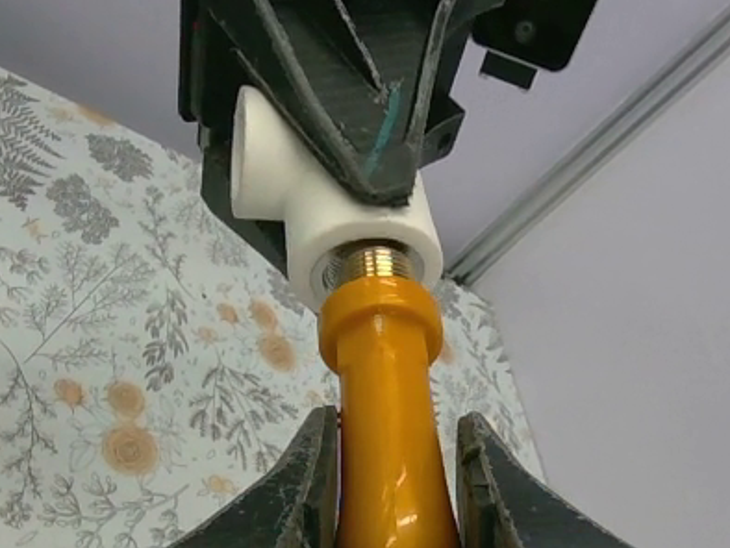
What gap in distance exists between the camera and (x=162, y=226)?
2.167ft

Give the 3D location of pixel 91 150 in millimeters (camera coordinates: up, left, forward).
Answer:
(107, 239, 666)

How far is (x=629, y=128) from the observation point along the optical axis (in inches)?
33.48

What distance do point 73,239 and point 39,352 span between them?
0.117 m

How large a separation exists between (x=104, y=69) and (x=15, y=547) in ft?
1.596

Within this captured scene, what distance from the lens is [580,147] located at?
0.887 metres

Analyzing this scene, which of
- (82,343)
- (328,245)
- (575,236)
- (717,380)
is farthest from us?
(575,236)

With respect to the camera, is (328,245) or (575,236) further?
(575,236)

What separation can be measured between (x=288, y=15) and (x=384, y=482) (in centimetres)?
13.1

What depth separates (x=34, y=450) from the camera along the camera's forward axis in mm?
452

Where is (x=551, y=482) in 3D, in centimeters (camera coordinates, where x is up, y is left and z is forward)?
(-23.3, -20.8, 78.2)

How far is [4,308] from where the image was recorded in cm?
50.7

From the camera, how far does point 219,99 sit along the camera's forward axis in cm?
22.4

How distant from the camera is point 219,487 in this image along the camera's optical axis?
20.36 inches

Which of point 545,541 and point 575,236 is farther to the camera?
point 575,236

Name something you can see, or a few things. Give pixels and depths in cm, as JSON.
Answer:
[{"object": "white fitting", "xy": [351, 211], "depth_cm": 16.6}]

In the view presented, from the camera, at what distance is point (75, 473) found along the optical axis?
0.459 meters

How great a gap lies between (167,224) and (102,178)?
0.066 metres
